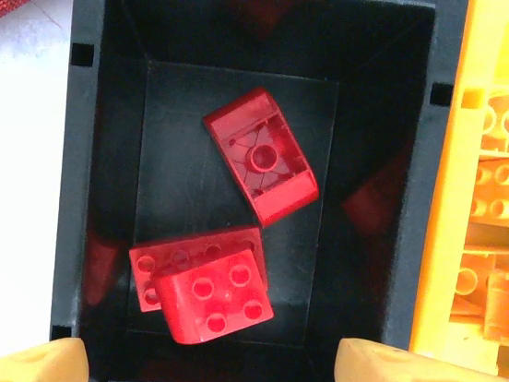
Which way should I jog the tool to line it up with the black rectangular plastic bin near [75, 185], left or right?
Left.
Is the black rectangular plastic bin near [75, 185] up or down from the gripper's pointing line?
Up.
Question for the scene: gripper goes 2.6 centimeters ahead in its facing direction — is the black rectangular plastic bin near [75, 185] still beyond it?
Yes.
